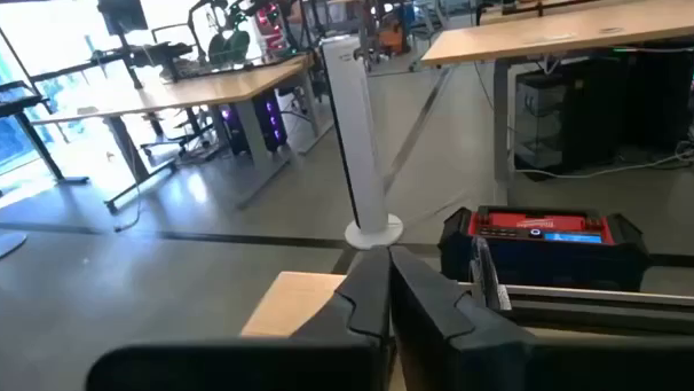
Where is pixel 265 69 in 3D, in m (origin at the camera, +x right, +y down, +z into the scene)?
(-0.566, -0.871, 2.575)

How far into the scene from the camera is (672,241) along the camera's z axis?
1.42 m

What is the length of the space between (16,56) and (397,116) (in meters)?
3.34

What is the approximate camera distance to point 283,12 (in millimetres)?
2958

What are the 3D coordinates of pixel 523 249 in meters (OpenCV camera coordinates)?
(0.503, 0.153, 1.041)

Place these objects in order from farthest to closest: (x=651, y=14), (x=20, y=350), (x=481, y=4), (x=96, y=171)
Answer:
(x=96, y=171) → (x=481, y=4) → (x=20, y=350) → (x=651, y=14)

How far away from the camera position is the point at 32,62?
129.74 inches

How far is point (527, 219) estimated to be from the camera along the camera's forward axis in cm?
109.5

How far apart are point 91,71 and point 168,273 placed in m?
2.49

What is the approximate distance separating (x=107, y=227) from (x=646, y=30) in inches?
123.06

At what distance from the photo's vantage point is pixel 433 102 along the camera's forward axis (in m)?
3.38

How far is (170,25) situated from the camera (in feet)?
9.90

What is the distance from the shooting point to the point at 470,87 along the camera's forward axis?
3.51m

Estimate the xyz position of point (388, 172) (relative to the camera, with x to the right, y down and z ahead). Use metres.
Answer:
(0.271, -0.148, 2.401)

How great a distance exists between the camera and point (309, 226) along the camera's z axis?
2.08 m

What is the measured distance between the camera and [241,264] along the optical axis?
1911 mm

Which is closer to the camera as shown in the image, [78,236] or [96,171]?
[78,236]

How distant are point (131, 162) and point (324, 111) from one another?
5.747 ft

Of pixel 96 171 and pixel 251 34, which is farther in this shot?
pixel 96 171

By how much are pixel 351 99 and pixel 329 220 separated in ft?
2.62

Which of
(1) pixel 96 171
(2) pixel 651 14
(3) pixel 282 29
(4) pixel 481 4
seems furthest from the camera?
(1) pixel 96 171

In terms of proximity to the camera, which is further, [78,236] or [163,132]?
[163,132]

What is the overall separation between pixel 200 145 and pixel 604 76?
326.3 cm
